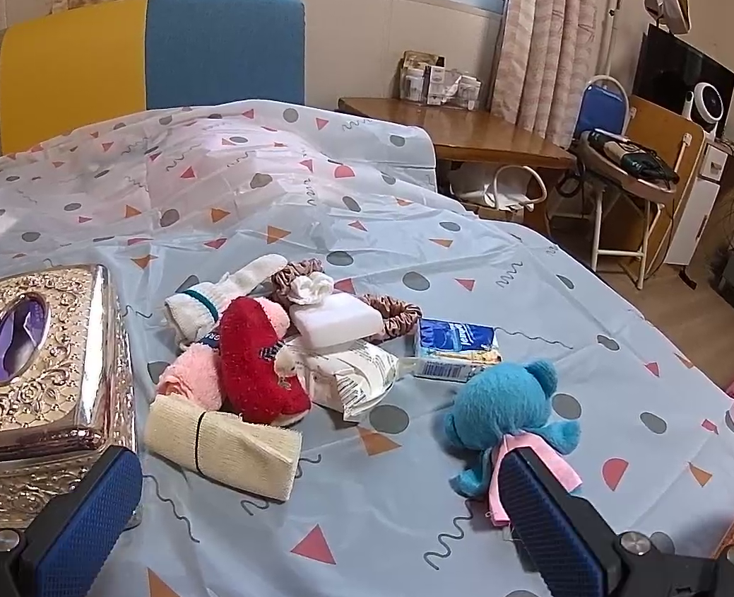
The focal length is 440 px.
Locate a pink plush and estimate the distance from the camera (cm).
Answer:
(191, 378), 28.4 cm

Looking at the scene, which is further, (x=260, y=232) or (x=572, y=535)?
(x=260, y=232)

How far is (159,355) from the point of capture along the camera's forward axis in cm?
34.3

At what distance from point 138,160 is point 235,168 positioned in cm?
24.6

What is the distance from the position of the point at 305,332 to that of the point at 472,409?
0.450ft

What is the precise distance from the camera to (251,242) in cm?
47.6

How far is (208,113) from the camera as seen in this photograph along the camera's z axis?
0.772 m

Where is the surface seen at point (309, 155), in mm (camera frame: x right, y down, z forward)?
(-90, -233, 675)

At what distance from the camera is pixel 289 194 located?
543 millimetres

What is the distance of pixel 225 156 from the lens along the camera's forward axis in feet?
1.955

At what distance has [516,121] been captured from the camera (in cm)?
138.4

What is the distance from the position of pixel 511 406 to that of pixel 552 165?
3.167 feet

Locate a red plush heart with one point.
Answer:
(258, 363)

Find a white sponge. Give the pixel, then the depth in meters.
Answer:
[333,321], 0.333 meters

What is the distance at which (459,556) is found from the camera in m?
0.237

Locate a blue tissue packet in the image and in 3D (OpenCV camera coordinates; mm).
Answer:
(456,349), at (78, 44, 368)

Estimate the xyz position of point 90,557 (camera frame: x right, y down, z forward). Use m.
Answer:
(-0.060, 0.057, 0.069)

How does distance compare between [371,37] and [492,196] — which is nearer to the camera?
[492,196]

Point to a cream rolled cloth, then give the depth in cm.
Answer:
(223, 446), 24.5 cm

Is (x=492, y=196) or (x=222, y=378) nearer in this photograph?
(x=222, y=378)

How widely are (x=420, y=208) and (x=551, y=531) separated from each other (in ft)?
2.018

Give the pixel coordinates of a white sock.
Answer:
(216, 296)

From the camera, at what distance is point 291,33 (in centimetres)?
90.5
